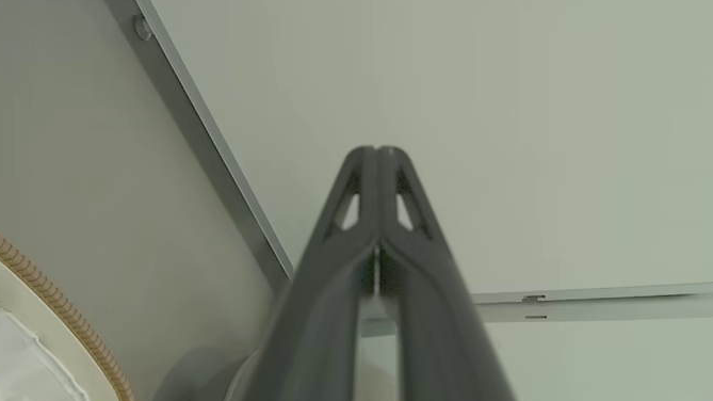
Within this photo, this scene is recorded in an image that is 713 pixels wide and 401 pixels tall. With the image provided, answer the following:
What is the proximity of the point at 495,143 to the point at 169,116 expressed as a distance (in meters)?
0.49

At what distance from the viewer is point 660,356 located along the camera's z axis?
94.7 cm

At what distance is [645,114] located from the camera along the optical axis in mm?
617

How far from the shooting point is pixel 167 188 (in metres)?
0.77

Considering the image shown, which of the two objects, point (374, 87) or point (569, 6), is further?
point (374, 87)

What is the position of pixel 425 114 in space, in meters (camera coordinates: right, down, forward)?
(0.095, -0.116, 0.680)

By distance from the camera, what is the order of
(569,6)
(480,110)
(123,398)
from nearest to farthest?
(123,398), (569,6), (480,110)

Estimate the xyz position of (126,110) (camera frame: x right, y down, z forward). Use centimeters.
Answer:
(-31.2, -12.4, 69.9)

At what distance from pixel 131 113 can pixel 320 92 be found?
266 mm

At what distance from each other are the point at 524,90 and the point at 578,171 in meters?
0.15

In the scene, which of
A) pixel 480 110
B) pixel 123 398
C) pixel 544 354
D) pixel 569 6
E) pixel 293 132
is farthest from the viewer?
pixel 544 354

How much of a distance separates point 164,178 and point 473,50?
1.565 ft

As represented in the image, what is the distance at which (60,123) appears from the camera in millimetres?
598

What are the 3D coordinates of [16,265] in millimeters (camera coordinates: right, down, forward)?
(-249, 47, 388)

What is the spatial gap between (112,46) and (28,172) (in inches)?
8.53

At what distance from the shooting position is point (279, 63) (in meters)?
0.66

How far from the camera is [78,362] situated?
459mm

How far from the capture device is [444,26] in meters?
0.59

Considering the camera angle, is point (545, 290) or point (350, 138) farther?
point (545, 290)

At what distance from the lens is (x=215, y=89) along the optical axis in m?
0.71

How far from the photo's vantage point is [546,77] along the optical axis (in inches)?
24.00

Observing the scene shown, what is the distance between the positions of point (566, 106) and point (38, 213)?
2.055 feet
